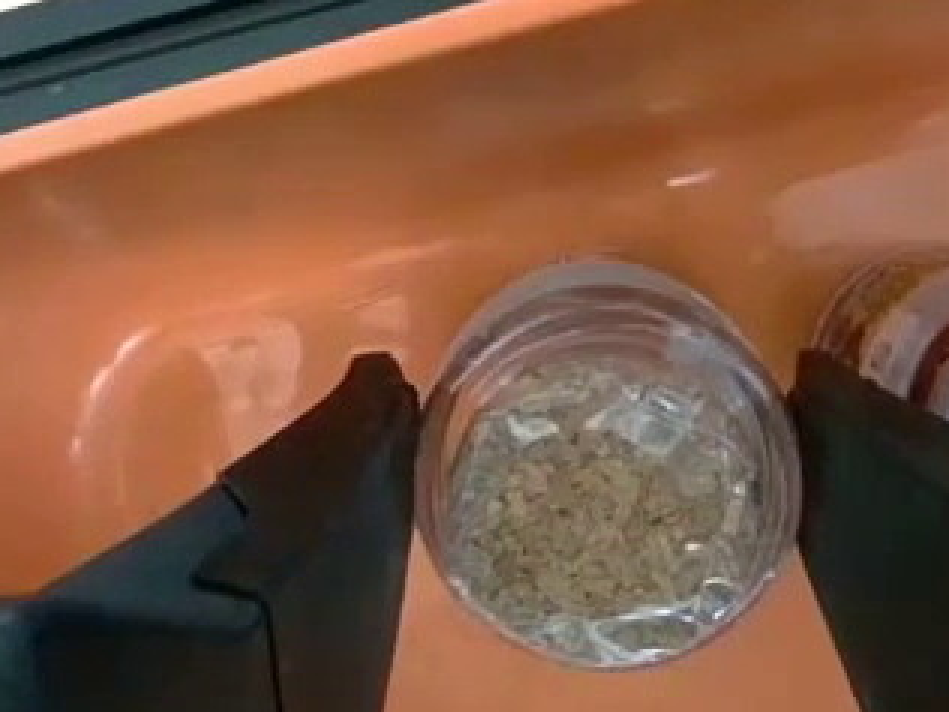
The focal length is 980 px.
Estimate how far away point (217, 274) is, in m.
0.143
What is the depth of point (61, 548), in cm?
15.3
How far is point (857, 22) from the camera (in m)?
0.092
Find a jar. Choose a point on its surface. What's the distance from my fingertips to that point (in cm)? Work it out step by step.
Where the fingertips would meet: pixel (597, 408), depth ≈ 11.0 cm
Jar: pixel (608, 455), depth ≈ 8.8 cm
Ahead = object depth - fingertip depth = 8.8 - 11.0 = -2.2 cm
Right of the fingertips ≈ -0.1 cm
Down from the fingertips ≈ 0.1 cm
Total distance = √(ahead² + right² + down²) = √((-2.2)² + (-0.1)² + 0.1²) = 2.2 cm
